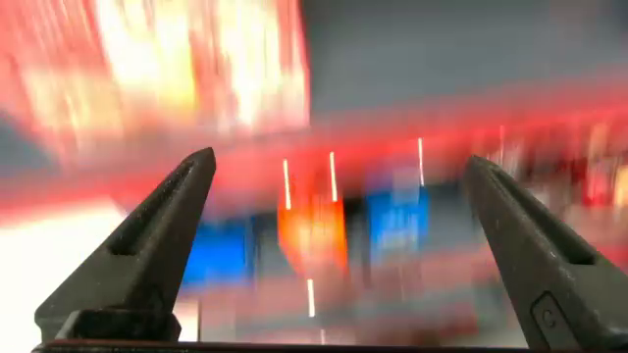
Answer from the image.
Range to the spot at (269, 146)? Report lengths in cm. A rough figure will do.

25 cm

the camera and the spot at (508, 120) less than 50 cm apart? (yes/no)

yes

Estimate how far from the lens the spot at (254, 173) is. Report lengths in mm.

265 mm

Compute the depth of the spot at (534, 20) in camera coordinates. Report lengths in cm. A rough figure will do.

30 cm

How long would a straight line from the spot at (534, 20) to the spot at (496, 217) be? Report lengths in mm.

294 mm

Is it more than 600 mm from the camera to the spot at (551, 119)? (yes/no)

no

